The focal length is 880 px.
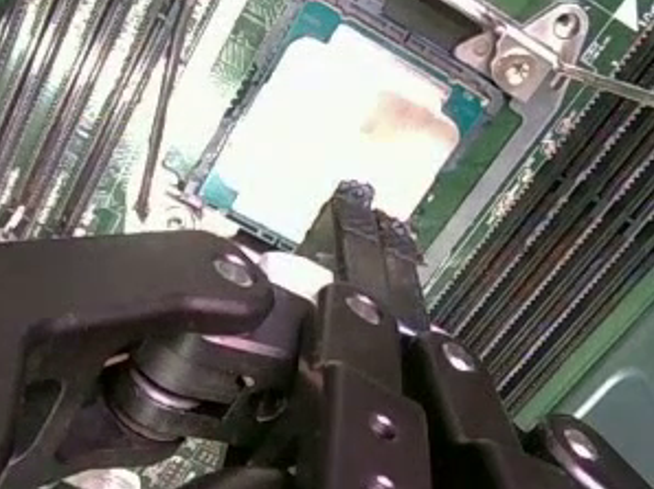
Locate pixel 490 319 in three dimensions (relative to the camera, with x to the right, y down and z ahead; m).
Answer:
(0.041, 0.019, 0.222)

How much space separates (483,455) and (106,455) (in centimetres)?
4.5

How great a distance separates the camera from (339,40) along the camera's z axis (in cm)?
18.5

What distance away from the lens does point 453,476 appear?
102 millimetres

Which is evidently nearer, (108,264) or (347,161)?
(108,264)

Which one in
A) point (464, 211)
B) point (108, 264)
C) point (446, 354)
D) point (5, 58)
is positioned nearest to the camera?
point (108, 264)

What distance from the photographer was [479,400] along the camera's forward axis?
116mm

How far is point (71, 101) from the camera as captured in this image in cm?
19.5

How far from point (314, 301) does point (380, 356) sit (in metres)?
0.01

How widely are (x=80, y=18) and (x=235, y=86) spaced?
1.41 inches

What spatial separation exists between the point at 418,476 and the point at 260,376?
0.03m

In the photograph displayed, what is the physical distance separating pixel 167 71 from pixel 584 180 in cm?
9.8

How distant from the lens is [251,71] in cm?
19.3

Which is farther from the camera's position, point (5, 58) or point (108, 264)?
point (5, 58)

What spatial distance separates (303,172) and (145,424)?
100 mm

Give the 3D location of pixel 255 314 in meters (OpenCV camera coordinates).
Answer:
(-0.009, 0.009, 0.110)

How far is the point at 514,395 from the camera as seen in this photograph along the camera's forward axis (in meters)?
0.23

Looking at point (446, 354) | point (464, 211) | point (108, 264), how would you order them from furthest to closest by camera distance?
point (464, 211)
point (446, 354)
point (108, 264)

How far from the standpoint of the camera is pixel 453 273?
21.8 centimetres

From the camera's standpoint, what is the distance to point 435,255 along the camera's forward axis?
215mm

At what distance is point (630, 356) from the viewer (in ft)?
0.73

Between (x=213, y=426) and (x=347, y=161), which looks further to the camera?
(x=347, y=161)

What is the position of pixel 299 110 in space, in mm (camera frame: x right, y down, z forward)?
(-6, -29, 191)
